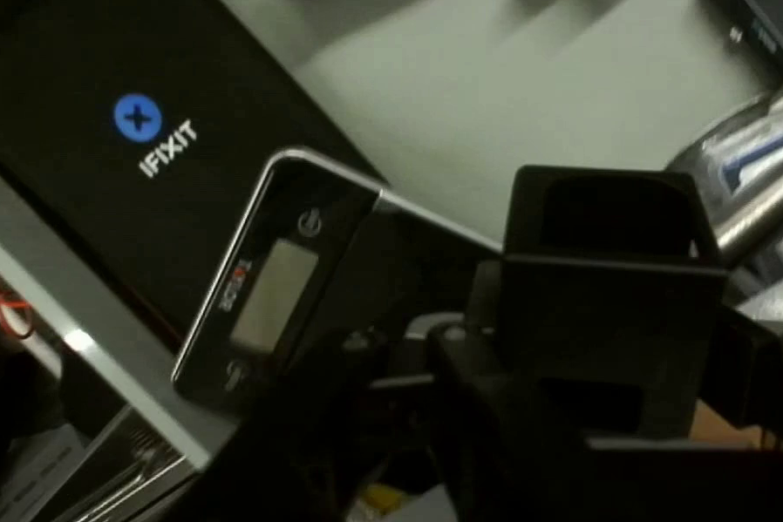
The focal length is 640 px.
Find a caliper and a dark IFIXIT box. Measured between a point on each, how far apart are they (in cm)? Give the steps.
Caliper: at (780, 17), depth ≈ 28.2 cm
Dark IFIXIT box: at (153, 122), depth ≈ 29.6 cm
Offset in the image plane ≈ 28.6 cm
Depth offset = 29.6 − 28.2 = 1.4 cm
Distance = √(offset in the image plane² + depth offset²) = √(28.6² + 1.4²) = 28.6 cm
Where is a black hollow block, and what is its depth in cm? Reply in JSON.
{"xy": [610, 313], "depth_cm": 13.1}
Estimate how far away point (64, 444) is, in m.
1.336
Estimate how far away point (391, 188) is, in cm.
30.2
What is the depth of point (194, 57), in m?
0.291
